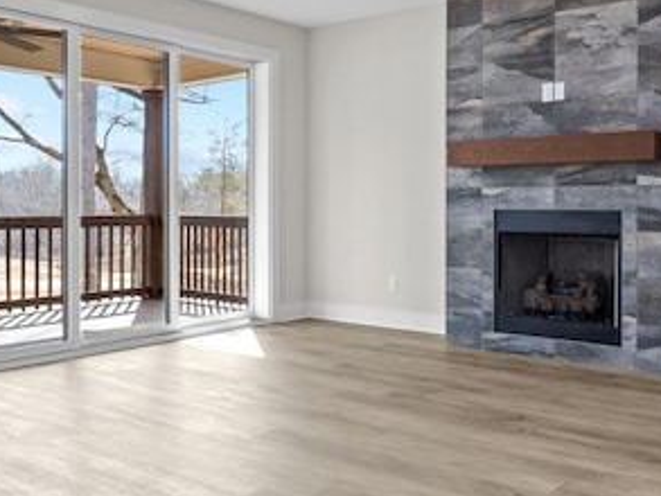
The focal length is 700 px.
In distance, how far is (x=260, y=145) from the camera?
6.54 meters

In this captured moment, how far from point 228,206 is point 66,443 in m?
3.40

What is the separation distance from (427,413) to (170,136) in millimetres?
3372

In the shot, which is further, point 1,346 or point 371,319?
point 371,319

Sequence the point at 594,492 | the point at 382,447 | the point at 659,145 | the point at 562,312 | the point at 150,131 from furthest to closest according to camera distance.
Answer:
the point at 150,131 → the point at 562,312 → the point at 659,145 → the point at 382,447 → the point at 594,492

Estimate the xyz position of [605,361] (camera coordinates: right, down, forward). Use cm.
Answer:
(179, 75, 437)

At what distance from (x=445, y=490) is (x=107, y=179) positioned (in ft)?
13.2

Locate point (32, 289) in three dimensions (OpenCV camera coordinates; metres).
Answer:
(-2.16, 0.30, 5.89)

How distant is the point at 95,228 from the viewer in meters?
5.82

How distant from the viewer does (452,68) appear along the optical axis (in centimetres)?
518

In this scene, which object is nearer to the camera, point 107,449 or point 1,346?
point 107,449

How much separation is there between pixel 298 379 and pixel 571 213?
206 centimetres

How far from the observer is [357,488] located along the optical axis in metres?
2.64

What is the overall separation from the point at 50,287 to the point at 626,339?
4.12 meters

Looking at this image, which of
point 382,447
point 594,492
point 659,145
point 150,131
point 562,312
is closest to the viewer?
point 594,492

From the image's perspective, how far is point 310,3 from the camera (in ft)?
19.1

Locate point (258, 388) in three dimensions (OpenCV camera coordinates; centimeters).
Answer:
(-37, 79, 421)

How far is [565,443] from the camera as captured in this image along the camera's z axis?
2.98 m

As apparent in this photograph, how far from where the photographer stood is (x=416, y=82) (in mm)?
5852

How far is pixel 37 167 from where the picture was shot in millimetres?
5351

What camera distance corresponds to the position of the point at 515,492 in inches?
98.0

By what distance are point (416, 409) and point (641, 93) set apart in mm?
2397
